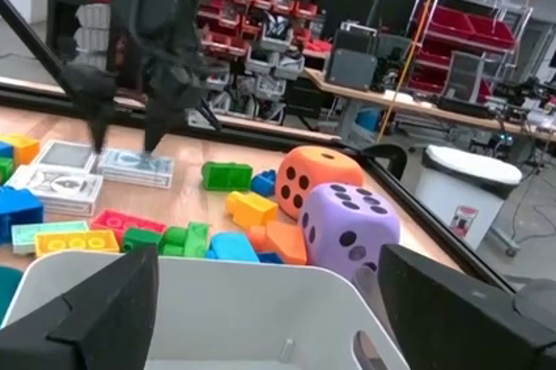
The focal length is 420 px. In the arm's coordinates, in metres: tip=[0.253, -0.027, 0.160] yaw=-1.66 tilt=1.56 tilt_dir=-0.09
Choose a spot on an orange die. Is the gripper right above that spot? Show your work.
Orange die: at (314, 165)
Spot straight below the gripper: below the image
Gap right in the image: about 0.103 m
Gap up in the image: about 0.375 m
Image right, in the arm's axes = (cos(yaw), sin(yaw)) = (cos(-1.66), sin(-1.66)) = (-0.089, -0.996)
Image up, in the arm's axes = (-sin(yaw), cos(yaw)) = (0.996, -0.089)
Move = gap right * image right + gap up * image up = 0.103 * (-0.089, -0.996) + 0.375 * (0.996, -0.089) = (0.364, -0.136) m
New position = tip + move = (0.253, -0.027) + (0.364, -0.136) = (0.617, -0.163) m
Distance to move = sqrt(0.364^2 + (-0.136)^2) = 0.389 m
Lined up (within 0.02 m)? 0.389 >= 0.02, so no
